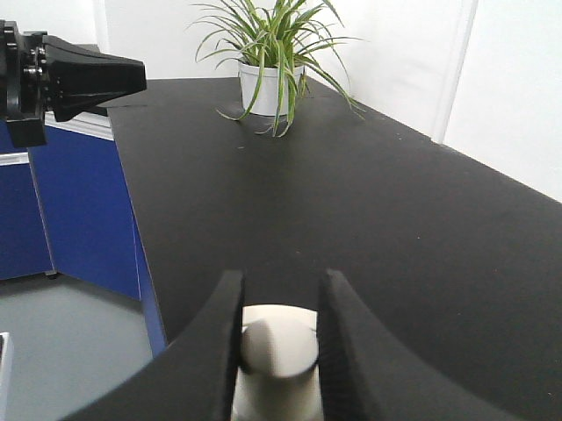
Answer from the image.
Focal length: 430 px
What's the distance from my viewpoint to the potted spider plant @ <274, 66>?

110 cm

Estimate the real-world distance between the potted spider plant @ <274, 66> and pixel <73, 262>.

100 cm

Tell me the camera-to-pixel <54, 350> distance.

136 cm

